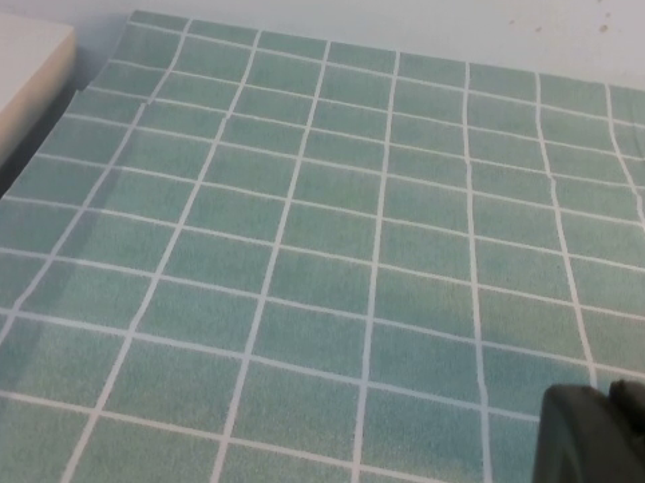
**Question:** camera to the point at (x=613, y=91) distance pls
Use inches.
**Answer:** 22.7 inches

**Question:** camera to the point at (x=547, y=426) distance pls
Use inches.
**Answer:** 4.4 inches

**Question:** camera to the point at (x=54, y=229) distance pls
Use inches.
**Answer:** 15.4 inches

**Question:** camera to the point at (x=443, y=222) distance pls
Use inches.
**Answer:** 17.2 inches

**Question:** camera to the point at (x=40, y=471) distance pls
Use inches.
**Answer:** 11.3 inches

